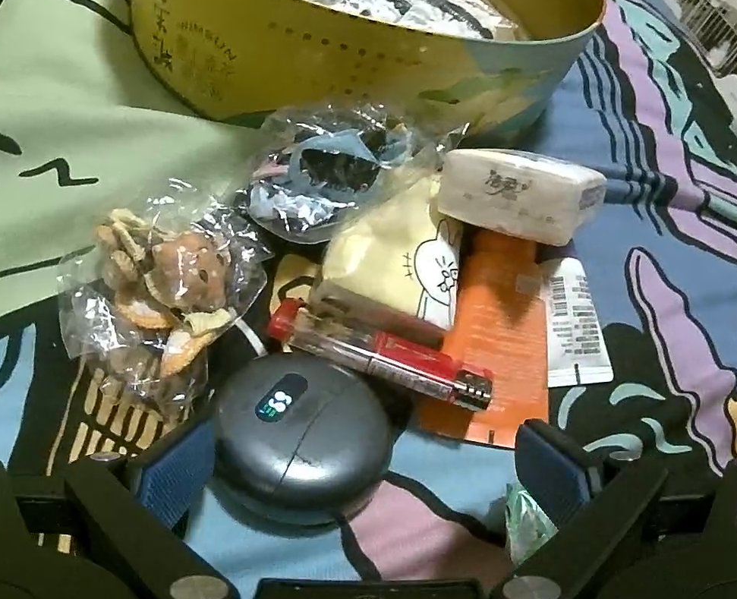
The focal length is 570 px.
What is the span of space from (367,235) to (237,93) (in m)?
0.089

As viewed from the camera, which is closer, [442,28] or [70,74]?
[70,74]

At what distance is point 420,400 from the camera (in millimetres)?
209

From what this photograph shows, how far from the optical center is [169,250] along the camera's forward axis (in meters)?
0.181

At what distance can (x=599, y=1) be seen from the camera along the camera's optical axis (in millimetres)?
272

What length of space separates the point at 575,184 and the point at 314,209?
0.316ft

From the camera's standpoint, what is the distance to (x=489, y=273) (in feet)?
0.749

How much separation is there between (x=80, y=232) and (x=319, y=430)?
11.8 centimetres

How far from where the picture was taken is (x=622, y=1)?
45.9 cm

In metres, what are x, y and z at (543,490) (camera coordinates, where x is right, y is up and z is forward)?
(0.040, -0.044, 0.120)

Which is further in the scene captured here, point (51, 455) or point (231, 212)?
point (231, 212)

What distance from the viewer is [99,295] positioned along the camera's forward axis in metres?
0.175

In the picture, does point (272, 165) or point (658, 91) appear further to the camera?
point (658, 91)

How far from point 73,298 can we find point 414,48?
0.500 feet

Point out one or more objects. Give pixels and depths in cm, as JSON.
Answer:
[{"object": "red lighter", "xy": [384, 358], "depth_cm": 19.7}, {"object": "round gold tin", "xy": [365, 62], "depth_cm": 20.5}, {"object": "dark round case", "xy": [300, 449], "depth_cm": 16.6}, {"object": "rabbit-print pouch", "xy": [403, 267], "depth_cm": 21.2}, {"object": "tissue pack", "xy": [521, 195], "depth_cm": 20.4}]

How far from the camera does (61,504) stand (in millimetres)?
82

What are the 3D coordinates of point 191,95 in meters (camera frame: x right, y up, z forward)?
(-0.083, 0.095, 0.245)

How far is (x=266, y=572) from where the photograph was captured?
0.162 m
